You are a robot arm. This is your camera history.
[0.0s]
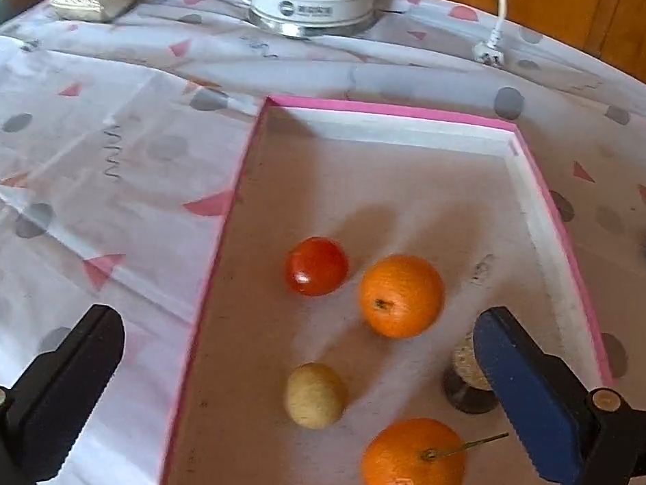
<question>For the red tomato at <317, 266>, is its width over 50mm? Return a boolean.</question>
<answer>False</answer>
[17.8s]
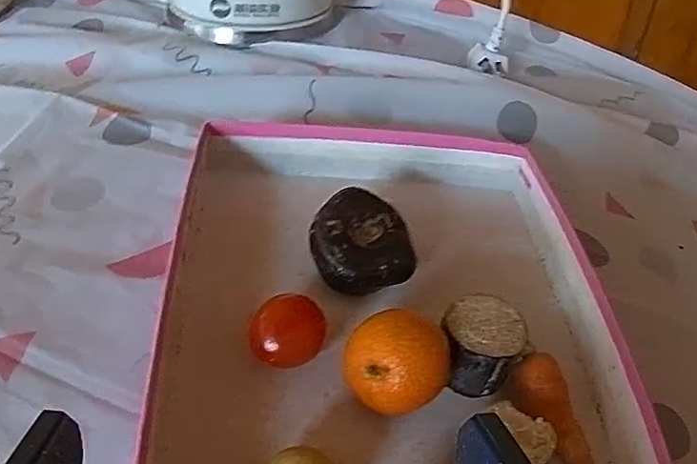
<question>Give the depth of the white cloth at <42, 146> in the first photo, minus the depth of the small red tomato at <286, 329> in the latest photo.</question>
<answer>75mm</answer>
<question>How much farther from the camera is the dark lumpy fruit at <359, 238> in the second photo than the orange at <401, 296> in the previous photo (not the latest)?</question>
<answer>83mm</answer>
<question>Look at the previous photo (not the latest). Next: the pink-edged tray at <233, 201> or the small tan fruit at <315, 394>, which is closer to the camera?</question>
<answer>The small tan fruit</answer>
